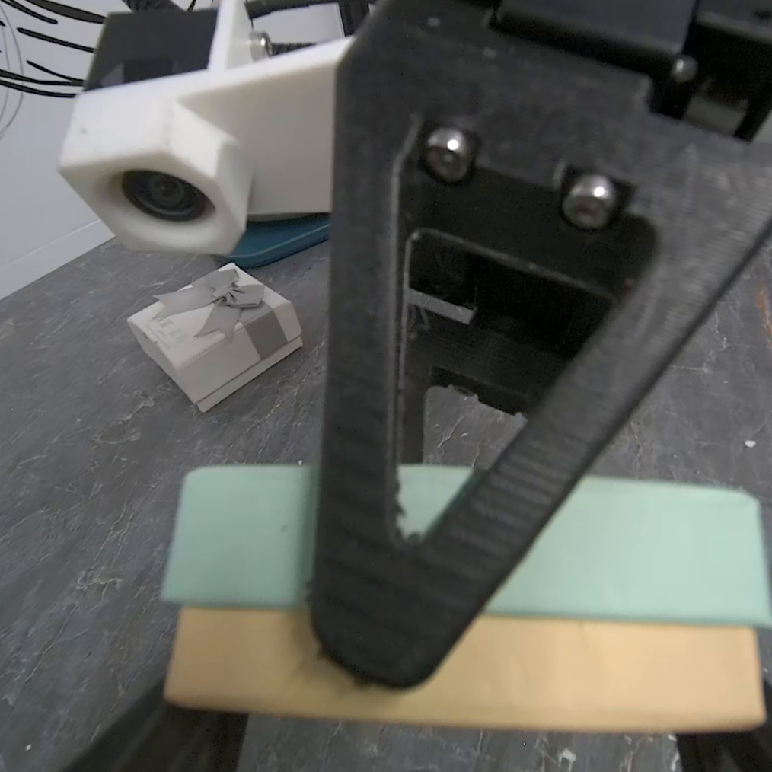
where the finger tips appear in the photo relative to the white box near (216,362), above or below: below
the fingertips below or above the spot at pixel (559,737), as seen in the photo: above
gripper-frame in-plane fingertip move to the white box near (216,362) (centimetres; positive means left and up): 14.4, -5.9
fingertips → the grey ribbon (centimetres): 27.7
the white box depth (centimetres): 30.1
